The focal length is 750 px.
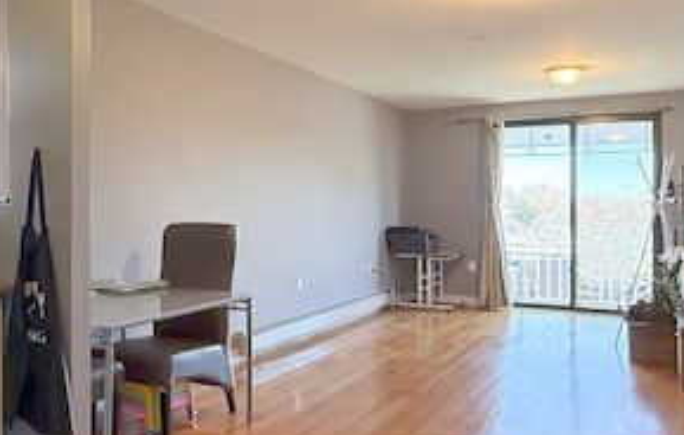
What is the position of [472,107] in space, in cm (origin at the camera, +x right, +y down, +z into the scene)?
(146, -130, 905)

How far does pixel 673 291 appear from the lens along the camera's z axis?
6.10 meters

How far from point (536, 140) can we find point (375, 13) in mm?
4592

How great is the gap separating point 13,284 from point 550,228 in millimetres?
7198

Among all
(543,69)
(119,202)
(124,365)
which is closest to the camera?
(124,365)

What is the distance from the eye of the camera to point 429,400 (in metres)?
4.71

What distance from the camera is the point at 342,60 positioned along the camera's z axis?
20.5ft

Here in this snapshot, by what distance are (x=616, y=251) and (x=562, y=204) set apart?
0.72 metres

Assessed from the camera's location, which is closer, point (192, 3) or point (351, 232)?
point (192, 3)

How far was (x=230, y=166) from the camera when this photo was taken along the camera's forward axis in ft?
17.8

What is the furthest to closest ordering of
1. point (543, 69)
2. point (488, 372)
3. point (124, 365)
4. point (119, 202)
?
point (543, 69) → point (488, 372) → point (119, 202) → point (124, 365)

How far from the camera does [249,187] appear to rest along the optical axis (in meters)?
5.69

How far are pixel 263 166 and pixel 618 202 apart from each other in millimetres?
4367

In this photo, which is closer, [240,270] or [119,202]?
[119,202]

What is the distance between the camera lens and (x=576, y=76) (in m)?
6.85

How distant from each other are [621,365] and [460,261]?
322 centimetres

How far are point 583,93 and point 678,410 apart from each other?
4.35 m

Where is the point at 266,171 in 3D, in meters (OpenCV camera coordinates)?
(-0.62, -0.37, 5.96)

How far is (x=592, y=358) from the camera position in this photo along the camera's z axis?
620 cm

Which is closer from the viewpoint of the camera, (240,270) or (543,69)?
(240,270)

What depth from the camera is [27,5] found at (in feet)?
7.83

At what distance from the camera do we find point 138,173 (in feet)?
14.4

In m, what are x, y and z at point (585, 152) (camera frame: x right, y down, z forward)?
(2.58, -0.73, 8.67)
